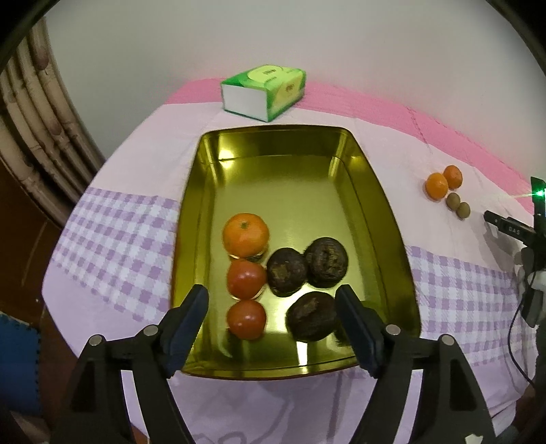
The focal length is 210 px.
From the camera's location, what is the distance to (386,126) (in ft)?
1.027

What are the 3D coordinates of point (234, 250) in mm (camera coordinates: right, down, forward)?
(-31, 15, 171)

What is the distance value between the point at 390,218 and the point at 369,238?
0.045 meters

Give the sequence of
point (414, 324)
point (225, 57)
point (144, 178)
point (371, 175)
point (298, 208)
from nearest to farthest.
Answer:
1. point (414, 324)
2. point (371, 175)
3. point (298, 208)
4. point (144, 178)
5. point (225, 57)

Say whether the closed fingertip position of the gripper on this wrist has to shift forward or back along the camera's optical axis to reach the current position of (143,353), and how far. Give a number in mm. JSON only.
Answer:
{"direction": "back", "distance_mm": 74}

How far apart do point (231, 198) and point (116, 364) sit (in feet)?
0.629

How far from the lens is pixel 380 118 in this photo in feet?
1.077

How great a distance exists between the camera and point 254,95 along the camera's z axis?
0.271 m

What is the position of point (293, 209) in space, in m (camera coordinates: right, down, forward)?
(0.023, -0.024, 0.217)

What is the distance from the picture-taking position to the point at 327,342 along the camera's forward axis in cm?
15.4

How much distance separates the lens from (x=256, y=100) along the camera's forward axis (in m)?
0.276

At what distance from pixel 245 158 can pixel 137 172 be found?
161 mm

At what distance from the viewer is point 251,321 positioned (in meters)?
0.140

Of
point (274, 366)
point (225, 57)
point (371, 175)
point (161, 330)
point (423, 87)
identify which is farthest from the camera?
point (225, 57)

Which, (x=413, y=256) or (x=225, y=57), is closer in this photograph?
(x=413, y=256)

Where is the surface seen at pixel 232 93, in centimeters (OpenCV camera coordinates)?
(-6.5, -22.6, 28.5)

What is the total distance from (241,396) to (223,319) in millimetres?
69

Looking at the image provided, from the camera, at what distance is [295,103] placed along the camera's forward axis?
13.24 inches

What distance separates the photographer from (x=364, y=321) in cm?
7.7

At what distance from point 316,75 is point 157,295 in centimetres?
51.5

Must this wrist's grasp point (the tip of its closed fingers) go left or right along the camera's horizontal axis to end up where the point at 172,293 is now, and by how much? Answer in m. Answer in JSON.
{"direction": "left", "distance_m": 0.068}

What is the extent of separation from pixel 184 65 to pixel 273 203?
1.659 feet

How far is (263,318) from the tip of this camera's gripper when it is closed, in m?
0.031

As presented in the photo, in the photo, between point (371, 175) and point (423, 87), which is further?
point (423, 87)

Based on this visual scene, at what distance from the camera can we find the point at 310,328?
0.137 metres

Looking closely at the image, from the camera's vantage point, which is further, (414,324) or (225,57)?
(225,57)

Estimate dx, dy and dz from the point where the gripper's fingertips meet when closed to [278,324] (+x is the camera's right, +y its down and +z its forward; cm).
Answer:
(0.6, 4.1, 3.1)
